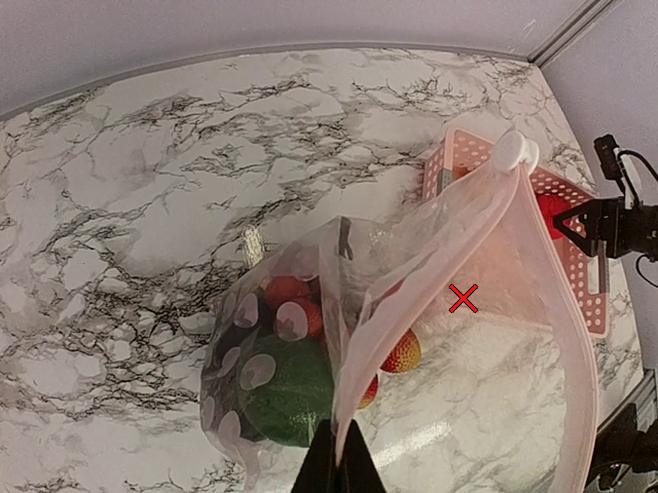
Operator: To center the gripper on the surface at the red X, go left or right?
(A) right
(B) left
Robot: A
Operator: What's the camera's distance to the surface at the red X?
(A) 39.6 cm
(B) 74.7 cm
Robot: A
